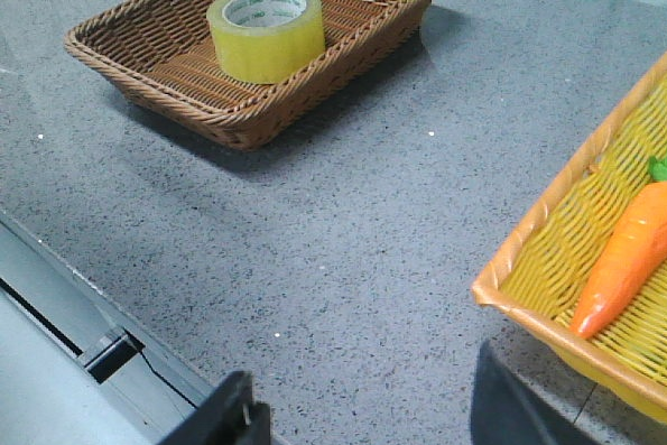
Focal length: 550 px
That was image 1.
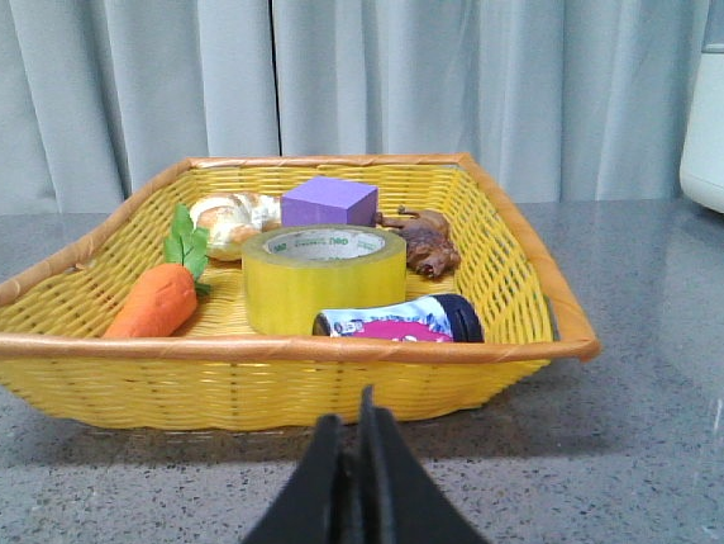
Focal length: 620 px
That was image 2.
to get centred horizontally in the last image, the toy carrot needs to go right.
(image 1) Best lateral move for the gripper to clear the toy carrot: left.
